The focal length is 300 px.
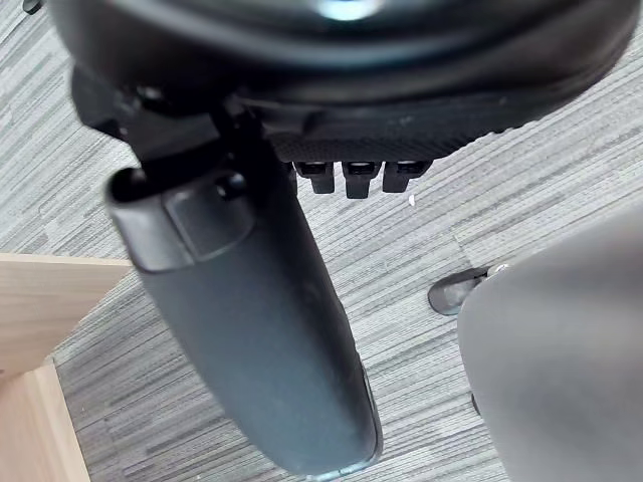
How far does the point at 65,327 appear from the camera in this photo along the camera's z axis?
0.725 m

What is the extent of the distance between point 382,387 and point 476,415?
0.553ft

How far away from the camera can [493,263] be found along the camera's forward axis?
0.541 meters

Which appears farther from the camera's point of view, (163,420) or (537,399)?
(163,420)

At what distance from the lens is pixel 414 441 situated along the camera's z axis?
0.565m

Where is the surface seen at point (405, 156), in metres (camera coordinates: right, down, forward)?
(0.019, -0.021, 0.073)

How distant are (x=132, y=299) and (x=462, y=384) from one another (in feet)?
2.567

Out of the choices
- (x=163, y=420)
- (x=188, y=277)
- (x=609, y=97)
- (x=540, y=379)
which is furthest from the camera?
(x=163, y=420)

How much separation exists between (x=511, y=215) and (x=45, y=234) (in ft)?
3.887

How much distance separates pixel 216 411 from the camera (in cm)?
68.4

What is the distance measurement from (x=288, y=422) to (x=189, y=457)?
83.6 centimetres

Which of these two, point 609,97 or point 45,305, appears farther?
point 45,305

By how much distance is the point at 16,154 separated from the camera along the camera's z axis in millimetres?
929

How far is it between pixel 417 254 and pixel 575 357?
0.465 m

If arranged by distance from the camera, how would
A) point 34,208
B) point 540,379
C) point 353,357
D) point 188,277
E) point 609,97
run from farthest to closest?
point 34,208, point 609,97, point 540,379, point 353,357, point 188,277

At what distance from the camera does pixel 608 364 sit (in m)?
0.110

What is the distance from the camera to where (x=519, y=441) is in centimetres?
13.7

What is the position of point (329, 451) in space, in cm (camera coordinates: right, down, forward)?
(0.0, 5.1, 7.5)

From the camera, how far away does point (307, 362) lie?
0.063 meters

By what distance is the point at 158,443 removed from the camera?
0.724 metres

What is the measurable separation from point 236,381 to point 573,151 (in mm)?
656

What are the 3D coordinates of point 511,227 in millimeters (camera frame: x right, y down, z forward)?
(325, -29, 536)

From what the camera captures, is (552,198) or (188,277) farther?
(552,198)
